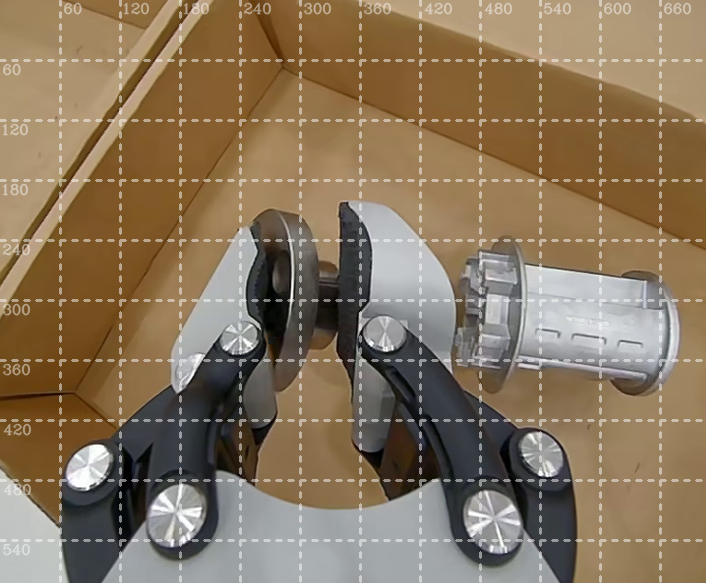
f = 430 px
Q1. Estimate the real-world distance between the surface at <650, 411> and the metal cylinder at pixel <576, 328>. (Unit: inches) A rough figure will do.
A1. ~3 inches.

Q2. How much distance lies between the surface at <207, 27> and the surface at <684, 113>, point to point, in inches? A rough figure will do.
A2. ~7 inches.

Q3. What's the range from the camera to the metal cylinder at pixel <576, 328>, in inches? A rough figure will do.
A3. ~6 inches.

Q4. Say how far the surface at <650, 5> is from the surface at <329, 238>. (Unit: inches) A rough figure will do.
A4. ~7 inches.

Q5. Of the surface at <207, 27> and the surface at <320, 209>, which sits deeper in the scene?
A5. The surface at <320, 209>.

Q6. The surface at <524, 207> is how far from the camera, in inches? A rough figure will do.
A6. ~8 inches.

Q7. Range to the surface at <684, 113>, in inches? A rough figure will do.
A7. ~5 inches.

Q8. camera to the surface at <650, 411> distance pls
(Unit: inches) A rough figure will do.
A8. ~7 inches.

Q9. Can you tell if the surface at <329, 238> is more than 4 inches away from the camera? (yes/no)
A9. Yes.

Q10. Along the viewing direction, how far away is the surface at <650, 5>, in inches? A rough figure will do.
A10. ~6 inches.

